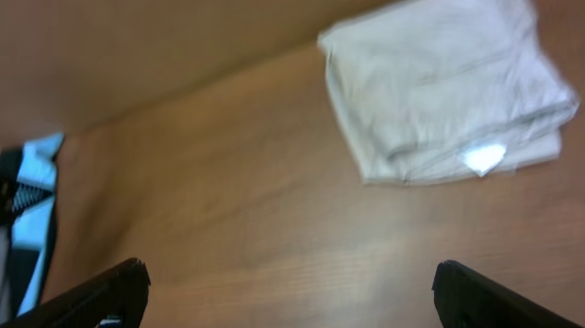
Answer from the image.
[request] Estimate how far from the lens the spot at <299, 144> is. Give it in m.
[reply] approximately 0.513 metres
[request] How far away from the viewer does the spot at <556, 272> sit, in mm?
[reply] approximately 353 millimetres
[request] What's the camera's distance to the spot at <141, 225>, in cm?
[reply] approximately 56.4 centimetres
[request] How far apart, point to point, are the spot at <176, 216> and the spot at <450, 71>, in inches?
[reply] approximately 19.5 inches
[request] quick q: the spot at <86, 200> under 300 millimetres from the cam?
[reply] no
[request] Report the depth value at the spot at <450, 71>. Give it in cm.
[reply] approximately 42.4 centimetres
